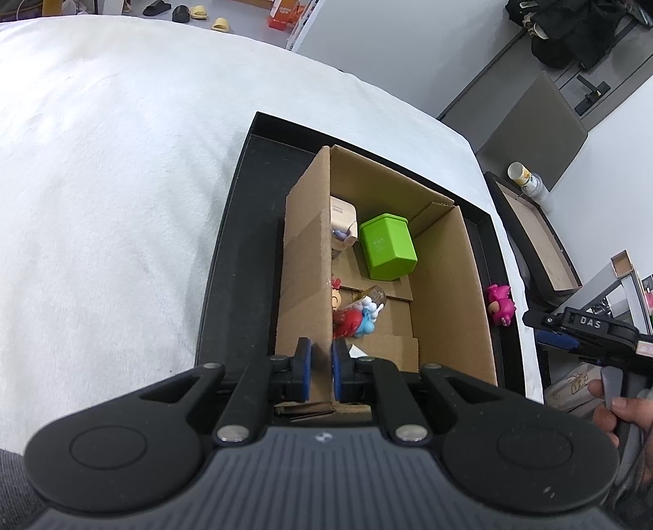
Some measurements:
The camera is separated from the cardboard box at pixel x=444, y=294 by 0.278 m.
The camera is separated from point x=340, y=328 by 0.244 m.
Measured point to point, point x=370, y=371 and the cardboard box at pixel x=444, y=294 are 0.208 m apart.
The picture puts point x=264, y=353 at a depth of 0.229 m.
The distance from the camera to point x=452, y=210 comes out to 0.284 m.
